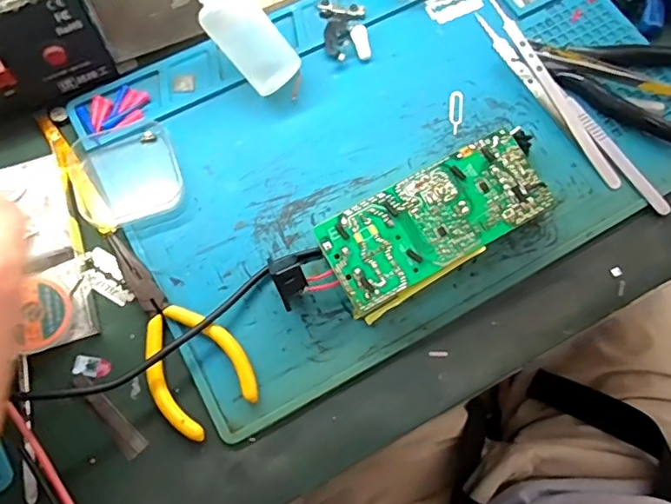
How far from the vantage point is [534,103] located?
37.8 centimetres

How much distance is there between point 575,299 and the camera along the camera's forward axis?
0.335 meters

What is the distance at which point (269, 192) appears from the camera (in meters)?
0.356

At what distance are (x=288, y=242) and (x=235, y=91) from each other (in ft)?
0.374

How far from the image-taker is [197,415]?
309mm

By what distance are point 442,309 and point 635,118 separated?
185 mm

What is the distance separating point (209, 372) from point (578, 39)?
339 millimetres

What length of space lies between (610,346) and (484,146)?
338 millimetres

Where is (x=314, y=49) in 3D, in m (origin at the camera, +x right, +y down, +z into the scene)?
(-0.015, -0.141, 0.388)

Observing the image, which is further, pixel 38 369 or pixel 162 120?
pixel 162 120

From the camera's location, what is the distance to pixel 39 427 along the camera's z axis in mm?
308

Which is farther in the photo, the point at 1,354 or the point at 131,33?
the point at 131,33

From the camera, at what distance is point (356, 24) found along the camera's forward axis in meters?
0.392

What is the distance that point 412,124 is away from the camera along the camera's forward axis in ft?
1.232

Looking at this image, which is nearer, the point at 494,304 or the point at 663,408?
the point at 494,304

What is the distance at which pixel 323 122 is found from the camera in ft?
1.225

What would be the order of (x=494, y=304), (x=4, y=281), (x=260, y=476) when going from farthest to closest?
(x=494, y=304) → (x=260, y=476) → (x=4, y=281)

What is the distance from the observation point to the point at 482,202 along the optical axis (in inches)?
12.77

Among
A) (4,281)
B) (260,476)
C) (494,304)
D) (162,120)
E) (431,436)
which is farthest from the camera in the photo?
(431,436)

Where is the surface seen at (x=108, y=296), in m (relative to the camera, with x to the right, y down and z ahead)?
(-0.136, 0.027, 0.333)

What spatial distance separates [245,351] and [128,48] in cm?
21.5

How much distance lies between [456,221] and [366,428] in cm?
12.8

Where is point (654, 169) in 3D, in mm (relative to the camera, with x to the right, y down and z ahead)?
(206, -53, 361)
